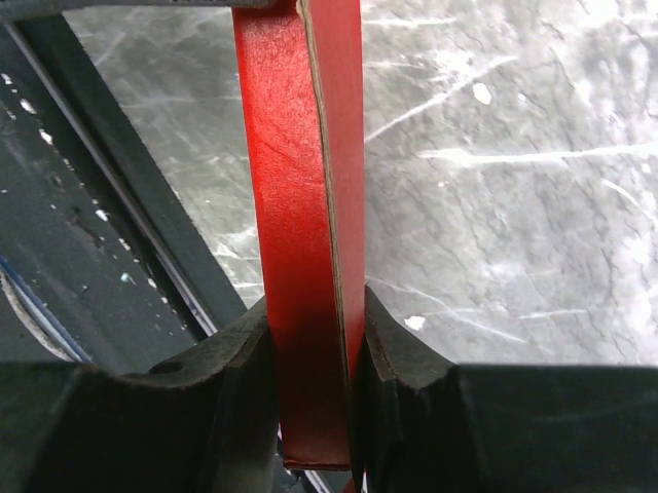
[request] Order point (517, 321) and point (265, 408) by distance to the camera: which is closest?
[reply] point (265, 408)
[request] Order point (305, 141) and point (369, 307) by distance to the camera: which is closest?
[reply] point (305, 141)
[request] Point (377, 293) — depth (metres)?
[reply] 0.192 metres
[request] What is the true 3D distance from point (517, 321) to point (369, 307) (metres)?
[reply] 0.112 metres
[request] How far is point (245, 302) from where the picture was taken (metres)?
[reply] 0.198 metres
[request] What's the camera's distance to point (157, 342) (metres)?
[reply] 0.209 metres
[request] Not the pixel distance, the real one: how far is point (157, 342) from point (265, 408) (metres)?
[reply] 0.142 metres
